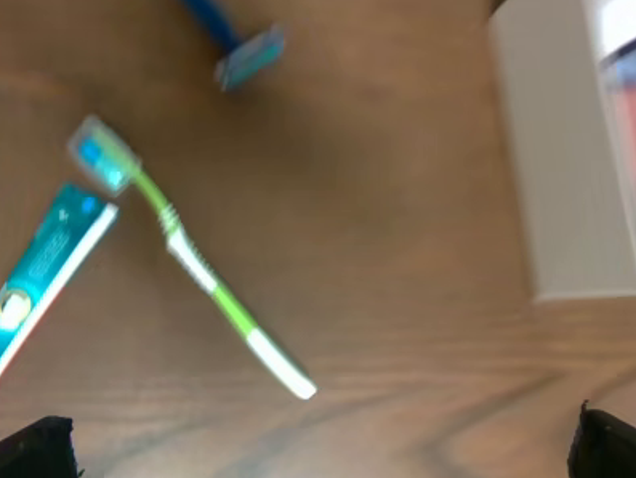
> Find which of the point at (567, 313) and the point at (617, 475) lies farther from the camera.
The point at (567, 313).
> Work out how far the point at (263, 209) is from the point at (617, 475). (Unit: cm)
24.8 centimetres.
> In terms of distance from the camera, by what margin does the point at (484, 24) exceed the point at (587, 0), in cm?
9.0 centimetres.
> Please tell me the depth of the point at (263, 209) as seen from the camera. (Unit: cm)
30.4 centimetres.
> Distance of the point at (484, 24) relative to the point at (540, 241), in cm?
15.1 centimetres.
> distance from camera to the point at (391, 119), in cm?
33.0 centimetres.
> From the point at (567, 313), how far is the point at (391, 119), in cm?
17.1 centimetres.
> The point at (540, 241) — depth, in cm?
32.1 centimetres.
